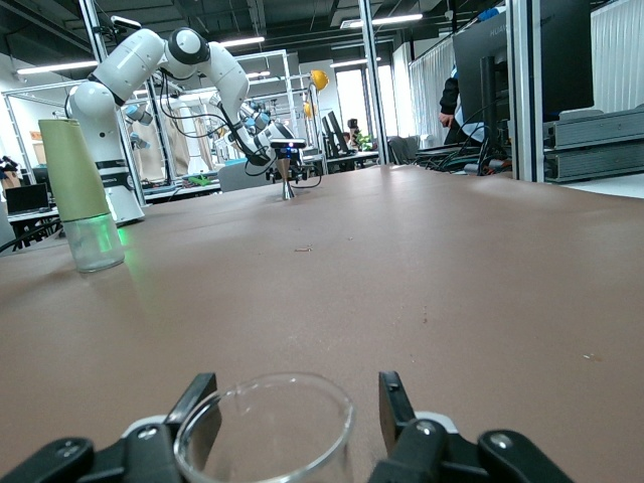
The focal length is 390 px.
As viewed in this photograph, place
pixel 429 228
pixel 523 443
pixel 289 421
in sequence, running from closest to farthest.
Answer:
pixel 523 443
pixel 289 421
pixel 429 228

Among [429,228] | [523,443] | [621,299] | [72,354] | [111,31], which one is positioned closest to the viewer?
[523,443]

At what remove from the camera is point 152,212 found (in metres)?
1.443

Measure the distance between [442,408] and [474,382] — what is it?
0.089ft

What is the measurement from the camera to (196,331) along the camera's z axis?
1.094ft

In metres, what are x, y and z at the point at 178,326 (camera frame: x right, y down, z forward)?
(-0.131, 0.075, 0.350)

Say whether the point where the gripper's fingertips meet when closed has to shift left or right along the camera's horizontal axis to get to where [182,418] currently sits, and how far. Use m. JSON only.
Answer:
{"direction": "left", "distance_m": 0.033}

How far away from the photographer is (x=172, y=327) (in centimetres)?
34.9

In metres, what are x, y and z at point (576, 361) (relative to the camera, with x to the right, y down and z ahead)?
(0.138, 0.065, 0.212)

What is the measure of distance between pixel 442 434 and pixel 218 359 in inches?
8.06

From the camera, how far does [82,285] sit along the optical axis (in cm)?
54.6

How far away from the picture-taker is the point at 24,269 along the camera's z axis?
2.403 feet

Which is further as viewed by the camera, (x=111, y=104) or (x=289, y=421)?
(x=111, y=104)

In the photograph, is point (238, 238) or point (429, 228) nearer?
point (429, 228)

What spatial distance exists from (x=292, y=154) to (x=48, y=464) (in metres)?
1.114

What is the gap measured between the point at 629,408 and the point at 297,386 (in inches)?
6.39

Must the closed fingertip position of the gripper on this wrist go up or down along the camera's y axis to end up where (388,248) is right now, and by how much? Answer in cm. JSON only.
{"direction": "up", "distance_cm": 5.4}

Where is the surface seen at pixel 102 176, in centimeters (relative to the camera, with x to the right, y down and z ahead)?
(-62.7, -18.8, 109.0)

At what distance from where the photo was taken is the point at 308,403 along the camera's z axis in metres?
0.210

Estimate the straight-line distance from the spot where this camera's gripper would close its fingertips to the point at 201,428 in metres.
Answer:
0.045

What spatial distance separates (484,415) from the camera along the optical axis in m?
0.185

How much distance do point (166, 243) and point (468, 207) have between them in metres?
0.572

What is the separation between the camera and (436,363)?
232 mm

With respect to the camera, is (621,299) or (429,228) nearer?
(621,299)

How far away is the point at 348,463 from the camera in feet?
0.553

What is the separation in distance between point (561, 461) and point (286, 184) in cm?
108.0

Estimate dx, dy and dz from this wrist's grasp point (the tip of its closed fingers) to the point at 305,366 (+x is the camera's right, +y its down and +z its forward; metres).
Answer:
(-0.002, 0.020, 0.088)
